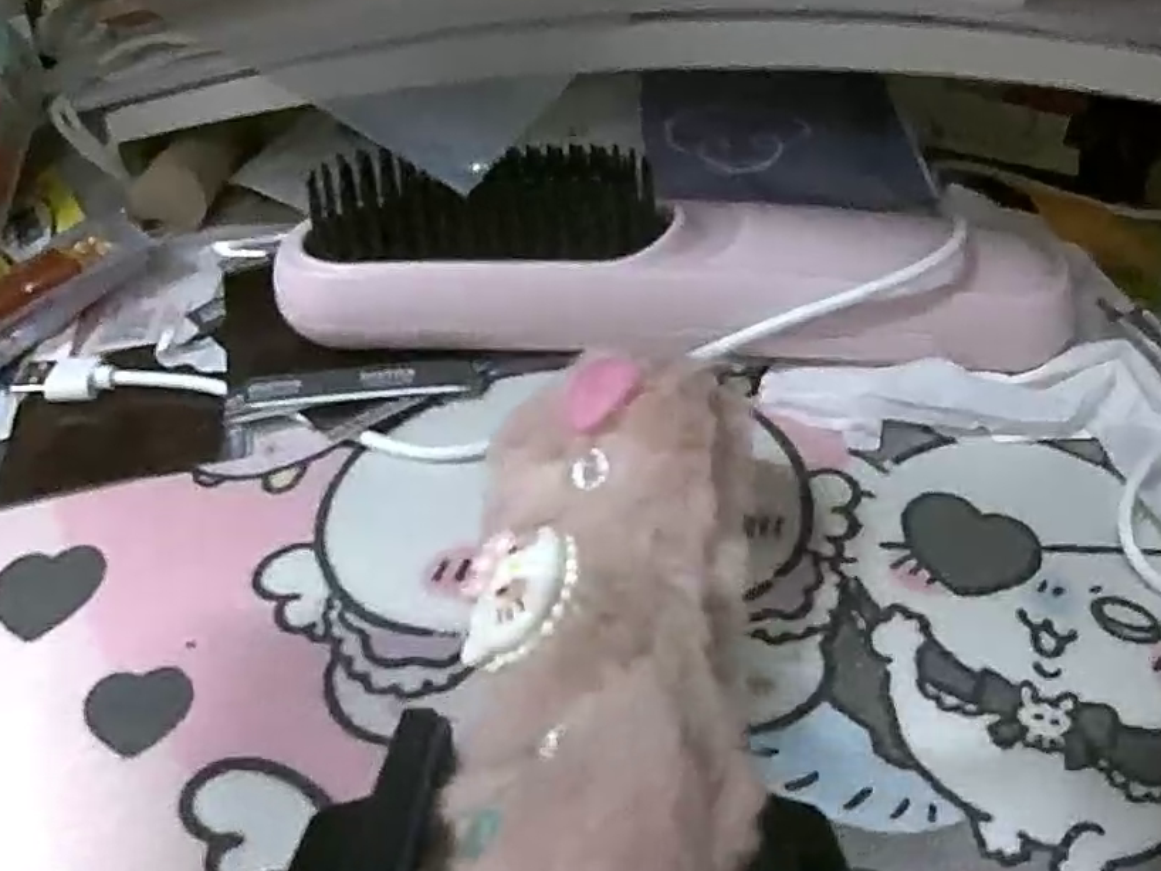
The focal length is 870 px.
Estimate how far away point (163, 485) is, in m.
0.181
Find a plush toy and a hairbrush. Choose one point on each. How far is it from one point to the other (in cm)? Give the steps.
Plush toy: at (605, 796), depth: about 8.9 cm
Hairbrush: at (565, 251), depth: about 18.5 cm
Difference across the image: about 8.7 cm
Depth difference = 18.5 - 8.9 = 9.6 cm
Total distance = sqrt(difference across the image^2 + depth difference^2) = sqrt(8.7^2 + 9.6^2) = 13.0 cm
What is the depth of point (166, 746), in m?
0.136
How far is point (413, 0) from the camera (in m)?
0.202
